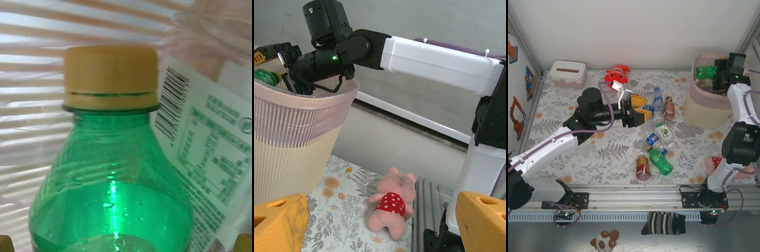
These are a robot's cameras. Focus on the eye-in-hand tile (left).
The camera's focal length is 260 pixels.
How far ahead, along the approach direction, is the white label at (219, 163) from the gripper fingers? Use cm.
The white label at (219, 163): 0.7 centimetres.
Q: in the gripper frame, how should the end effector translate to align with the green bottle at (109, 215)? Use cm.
The offset is 0.5 centimetres left and 2.1 centimetres up.
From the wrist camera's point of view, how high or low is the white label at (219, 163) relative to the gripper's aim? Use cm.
Estimate: 3.2 centimetres up.
